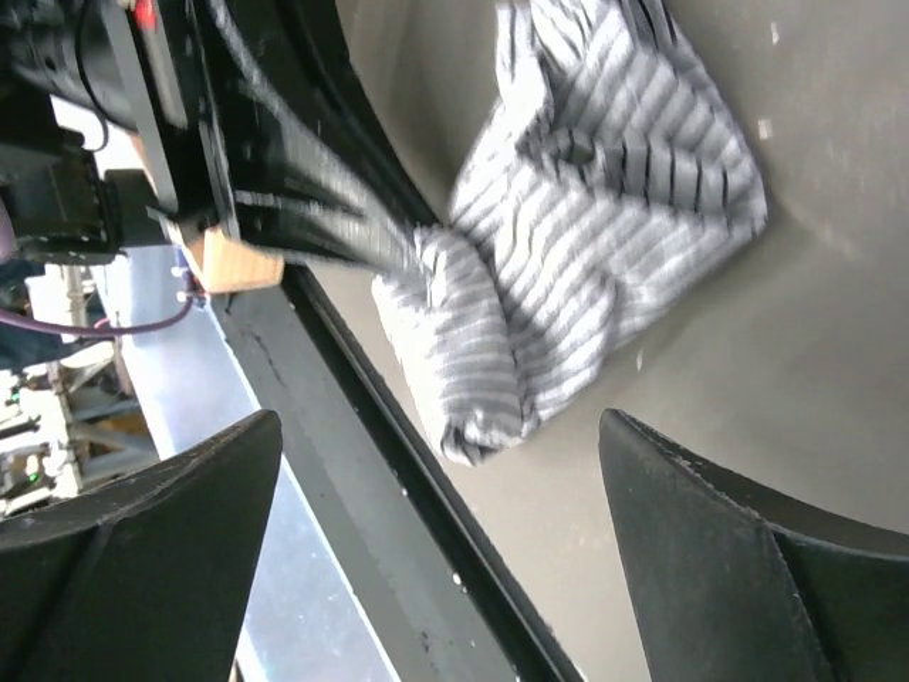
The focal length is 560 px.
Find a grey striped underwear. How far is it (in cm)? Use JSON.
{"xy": [611, 185], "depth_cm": 13.7}
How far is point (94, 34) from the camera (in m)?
0.19
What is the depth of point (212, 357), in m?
0.54
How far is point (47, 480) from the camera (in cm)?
288.8
